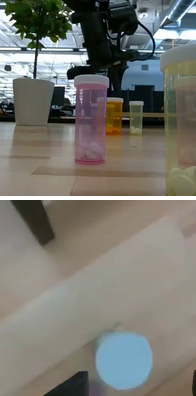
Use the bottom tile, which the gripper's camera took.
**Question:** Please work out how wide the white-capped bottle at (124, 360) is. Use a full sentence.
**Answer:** A gripper closing on the white-capped bottle at (124, 360) needs an opening of about 0.025 metres.

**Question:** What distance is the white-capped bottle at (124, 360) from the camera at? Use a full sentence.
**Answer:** From the viewpoint of this photo, the white-capped bottle at (124, 360) is 0.115 metres away.

